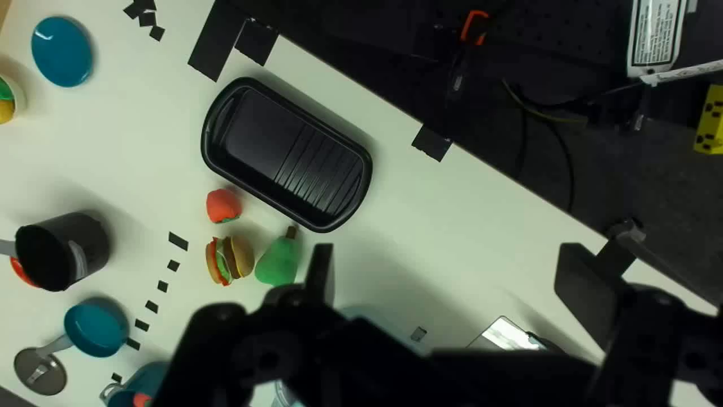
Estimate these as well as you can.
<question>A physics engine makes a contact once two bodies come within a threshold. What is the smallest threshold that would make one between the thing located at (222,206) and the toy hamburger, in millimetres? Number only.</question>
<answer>27</answer>
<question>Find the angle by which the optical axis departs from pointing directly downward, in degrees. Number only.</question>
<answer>20</answer>
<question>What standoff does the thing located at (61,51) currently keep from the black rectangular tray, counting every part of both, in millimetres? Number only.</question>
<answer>202</answer>
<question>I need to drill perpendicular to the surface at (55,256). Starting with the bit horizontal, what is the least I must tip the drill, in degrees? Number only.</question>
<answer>89</answer>
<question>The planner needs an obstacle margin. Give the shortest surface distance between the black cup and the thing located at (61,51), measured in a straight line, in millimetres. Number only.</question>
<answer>204</answer>
